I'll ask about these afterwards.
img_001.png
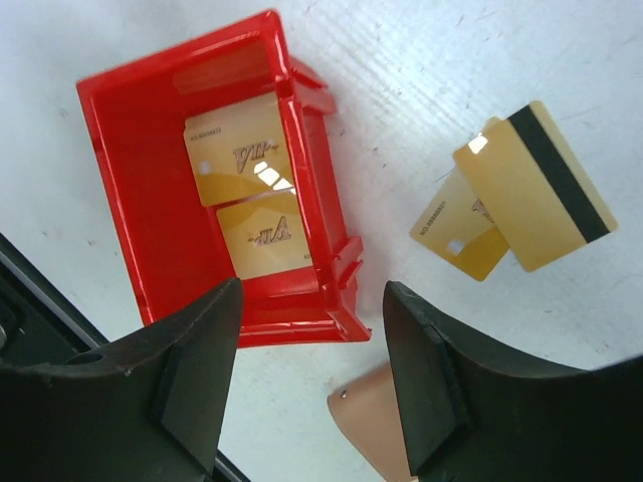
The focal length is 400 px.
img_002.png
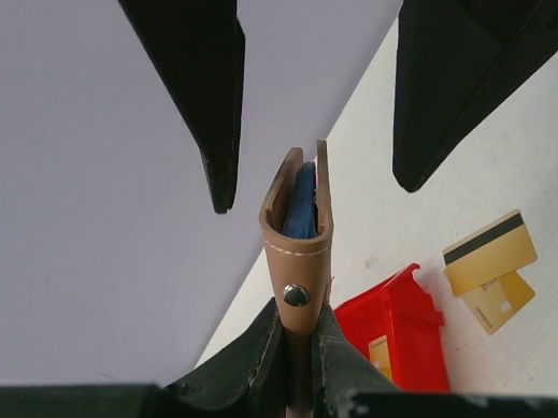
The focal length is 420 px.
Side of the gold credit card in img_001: right.
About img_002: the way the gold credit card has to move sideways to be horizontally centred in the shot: left.
